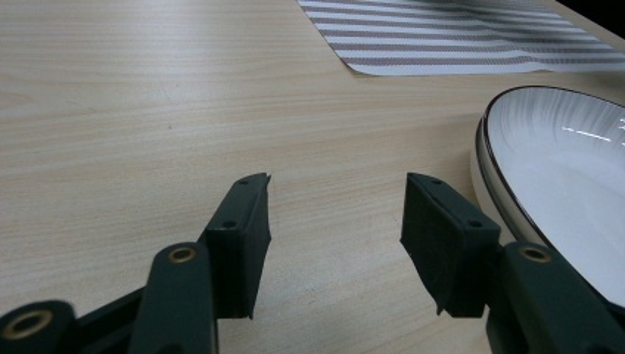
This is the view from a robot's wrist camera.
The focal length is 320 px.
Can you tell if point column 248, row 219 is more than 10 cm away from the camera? no
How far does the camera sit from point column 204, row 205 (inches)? approximately 5.6 in
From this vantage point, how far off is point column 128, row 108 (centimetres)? approximately 16.8 cm
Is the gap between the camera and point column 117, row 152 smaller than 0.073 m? no
